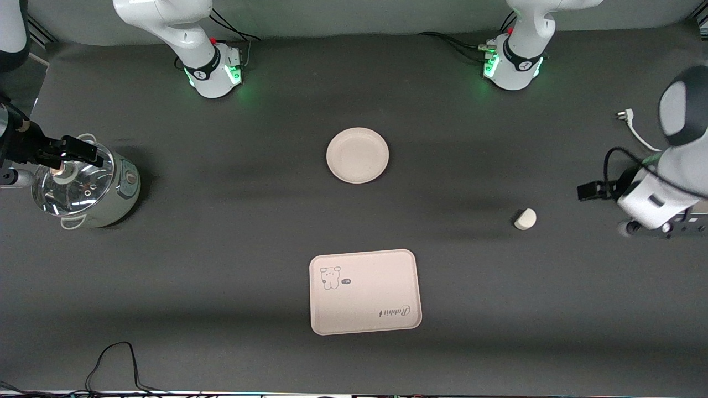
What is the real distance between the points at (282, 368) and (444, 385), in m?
0.423
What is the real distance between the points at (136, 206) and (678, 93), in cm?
130.5
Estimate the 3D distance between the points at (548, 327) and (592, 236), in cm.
30.0
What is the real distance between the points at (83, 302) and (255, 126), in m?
0.726
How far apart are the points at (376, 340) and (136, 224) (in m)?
0.806
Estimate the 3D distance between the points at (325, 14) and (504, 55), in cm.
62.0
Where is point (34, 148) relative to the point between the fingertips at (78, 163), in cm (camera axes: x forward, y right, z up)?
-12.5, 2.2, 1.2
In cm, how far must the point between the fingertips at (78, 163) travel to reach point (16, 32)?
31.0
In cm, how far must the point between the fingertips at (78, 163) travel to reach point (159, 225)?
42.3
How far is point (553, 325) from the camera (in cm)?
96.0
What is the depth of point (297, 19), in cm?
128.9
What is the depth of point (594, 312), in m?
0.967
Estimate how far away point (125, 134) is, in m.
1.234
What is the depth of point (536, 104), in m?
1.200
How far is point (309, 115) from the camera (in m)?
1.224
